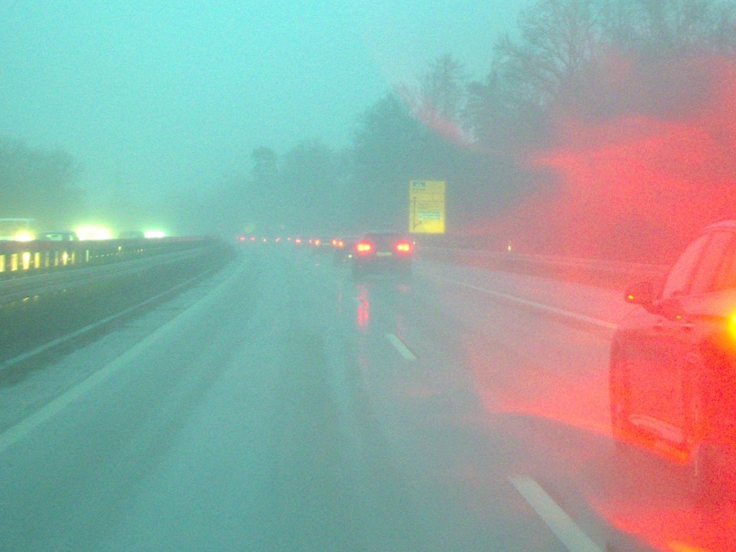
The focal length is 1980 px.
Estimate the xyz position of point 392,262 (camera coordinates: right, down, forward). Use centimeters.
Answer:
(79, -44, 6264)

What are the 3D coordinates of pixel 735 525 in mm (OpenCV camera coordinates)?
(1670, 1124, 9057)

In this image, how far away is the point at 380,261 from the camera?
62.8 meters

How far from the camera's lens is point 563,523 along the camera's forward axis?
10.5 meters

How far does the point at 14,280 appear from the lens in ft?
93.3

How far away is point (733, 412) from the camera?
30.0 ft

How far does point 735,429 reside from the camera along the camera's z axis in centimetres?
920

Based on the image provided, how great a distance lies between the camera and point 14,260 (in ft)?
92.5

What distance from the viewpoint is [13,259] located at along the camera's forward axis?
28.4 m

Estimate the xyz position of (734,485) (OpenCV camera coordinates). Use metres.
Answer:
(1.67, 0.95, 9.07)

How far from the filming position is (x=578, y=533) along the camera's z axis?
1019 centimetres

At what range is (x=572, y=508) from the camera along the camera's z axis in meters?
11.1
